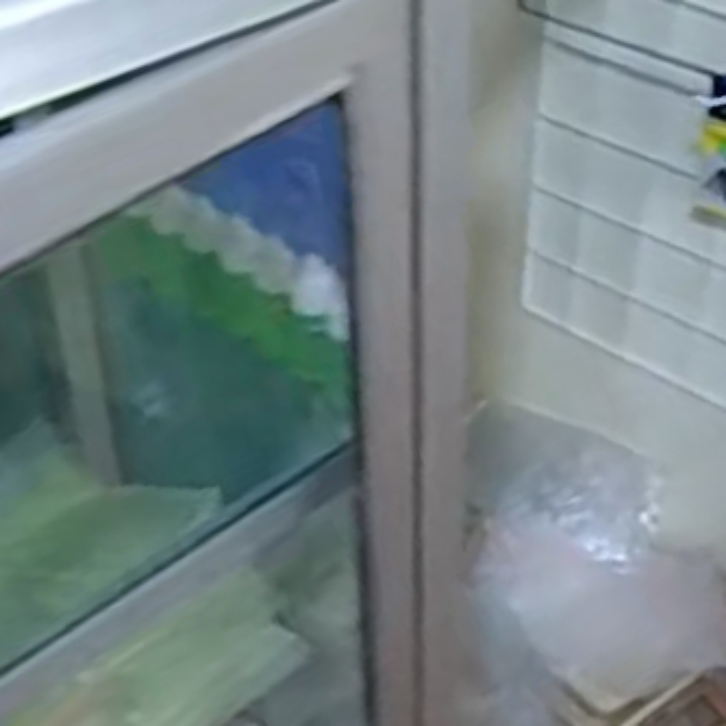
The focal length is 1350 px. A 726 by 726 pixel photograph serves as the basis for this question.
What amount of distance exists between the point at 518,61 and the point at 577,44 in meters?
0.05

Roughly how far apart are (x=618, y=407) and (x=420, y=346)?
546 mm

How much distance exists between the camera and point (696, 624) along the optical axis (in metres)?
0.99

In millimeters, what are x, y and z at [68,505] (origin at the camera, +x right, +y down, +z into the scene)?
(-165, 81, 786)

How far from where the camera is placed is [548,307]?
1031mm

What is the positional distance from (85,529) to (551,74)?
43.8cm

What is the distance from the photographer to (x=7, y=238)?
0.34 meters

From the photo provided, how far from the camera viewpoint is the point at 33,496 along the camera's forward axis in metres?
0.78

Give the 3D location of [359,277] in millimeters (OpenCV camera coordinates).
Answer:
(0, -30, 475)

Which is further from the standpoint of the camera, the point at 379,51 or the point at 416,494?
the point at 416,494

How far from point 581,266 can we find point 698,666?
1.011ft

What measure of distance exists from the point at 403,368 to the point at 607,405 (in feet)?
1.82

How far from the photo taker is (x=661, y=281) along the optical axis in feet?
3.13

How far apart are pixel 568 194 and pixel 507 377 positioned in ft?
0.60

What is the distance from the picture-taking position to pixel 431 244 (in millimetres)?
499

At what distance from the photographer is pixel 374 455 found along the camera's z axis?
52.3 cm

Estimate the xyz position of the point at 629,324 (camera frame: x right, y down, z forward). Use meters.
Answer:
(0.198, -0.028, 0.992)

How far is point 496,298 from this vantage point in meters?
1.06

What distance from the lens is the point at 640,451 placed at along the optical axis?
104.5 centimetres
